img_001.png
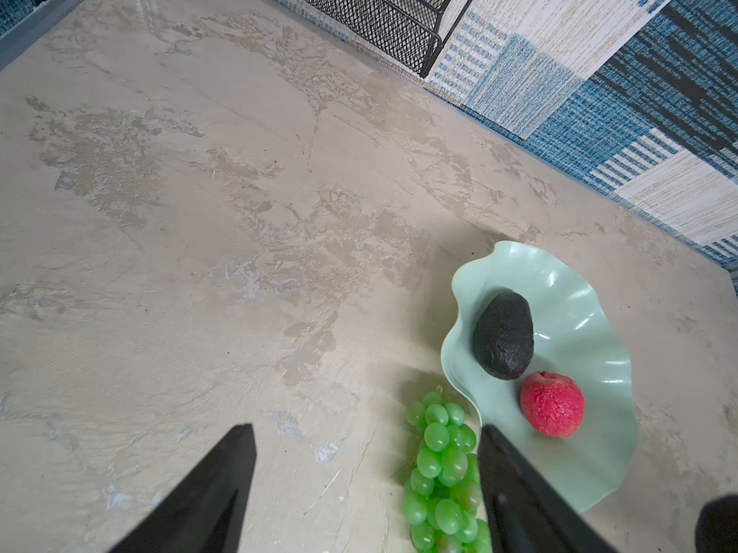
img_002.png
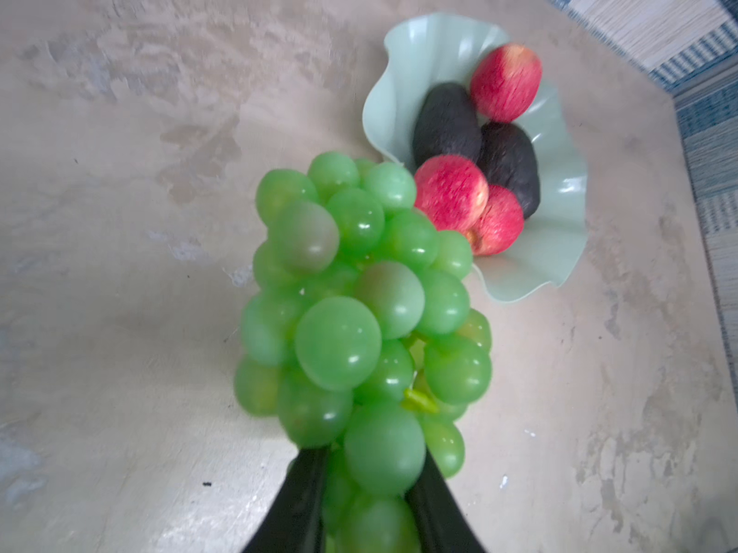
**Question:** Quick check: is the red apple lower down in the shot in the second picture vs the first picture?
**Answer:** no

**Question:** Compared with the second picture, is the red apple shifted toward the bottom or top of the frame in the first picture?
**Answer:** bottom

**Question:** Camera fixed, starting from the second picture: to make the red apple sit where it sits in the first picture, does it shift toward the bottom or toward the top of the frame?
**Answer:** toward the bottom

